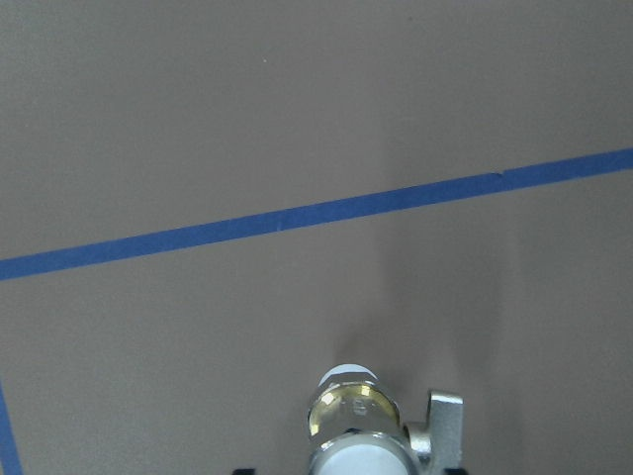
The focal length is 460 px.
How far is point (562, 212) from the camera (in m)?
0.226
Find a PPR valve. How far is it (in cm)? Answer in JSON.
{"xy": [359, 435], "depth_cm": 15.4}
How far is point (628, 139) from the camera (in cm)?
22.2
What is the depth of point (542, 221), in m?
0.226
